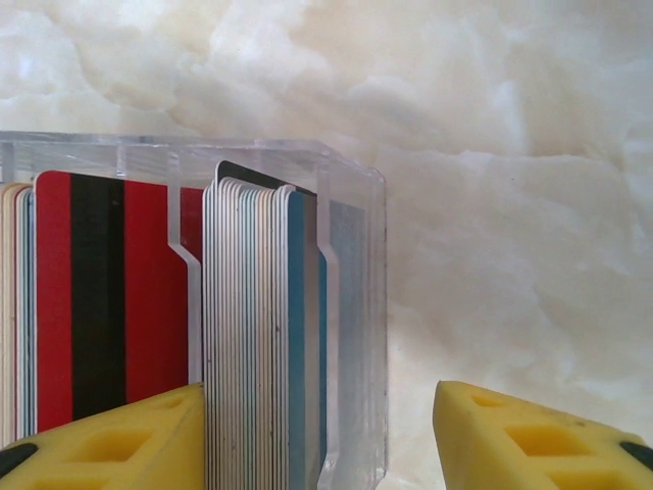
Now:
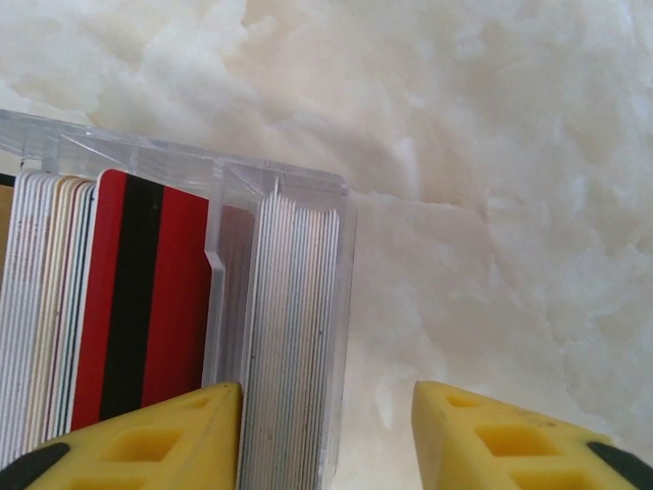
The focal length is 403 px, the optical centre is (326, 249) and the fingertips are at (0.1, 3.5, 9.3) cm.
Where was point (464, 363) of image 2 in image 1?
[600, 349]
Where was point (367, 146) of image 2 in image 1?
[456, 99]
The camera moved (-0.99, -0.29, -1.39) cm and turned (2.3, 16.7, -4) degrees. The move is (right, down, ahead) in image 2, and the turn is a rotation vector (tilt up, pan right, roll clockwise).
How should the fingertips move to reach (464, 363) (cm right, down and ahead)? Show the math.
Same point in image 1: (600, 349)
Lens distortion: small, but the parallax is too slight for a reliable depth
Depth by eye ≈ 16.7 cm
Right of the camera = (x - centre x) × depth / focal length = (464 - 326) × 16.7 / 403 = 5.7 cm
Down from the camera = (y - centre y) × depth / focal length = (363 - 249) × 16.7 / 403 = 4.7 cm
From the fingertips = (right, down, depth) - fingertips = (5.7, 4.7, 16.7) - (0.1, 3.5, 9.3) = (5.6, 1.2, 7.4) cm
Between the fingers? no
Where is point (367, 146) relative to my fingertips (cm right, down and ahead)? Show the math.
Same point in image 1: (456, 99)
Lens distortion: small
Corrected for the turn = (456, 99) rotated by (-2.3, -16.7, 4) degrees = (342, 129)
Disparity in x = 342 - 367 = -25 px
Pixels from centre = 342 - 326 = 16 px
Depth = (focal length × move right - pixels from centre × move ahead) / disparity = (403 × (-0.99) - 16 × (-1.39)) / (-25) = (-398.97 - (-22.24)) / (-25) = -376.73 / (-25) = 15.1 cm
Right of the camera = (x - centre x) × depth / focal length = (367 - 326) × 15.1 / 403 = 1.5 cm
Down from the camera = (y - centre y) × depth / focal length = (146 - 249) × 15.1 / 403 = -3.9 cm
From the fingertips = (right, down, depth) - fingertips = (1.5, -3.9, 15.1) - (0.1, 3.5, 9.3) = (1.4, -7.4, 5.8) cm
Between the fingers? no
